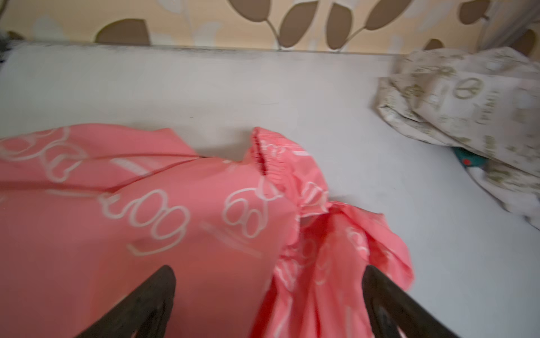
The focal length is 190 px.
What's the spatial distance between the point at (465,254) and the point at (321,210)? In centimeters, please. Close to 24.7 centimeters.
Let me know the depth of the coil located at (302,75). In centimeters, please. I don't see any coil in this image.
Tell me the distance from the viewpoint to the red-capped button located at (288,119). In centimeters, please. There isn't a red-capped button in this view.
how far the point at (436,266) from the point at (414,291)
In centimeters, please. Straight line: 5.3 centimeters.
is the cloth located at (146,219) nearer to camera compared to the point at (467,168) yes
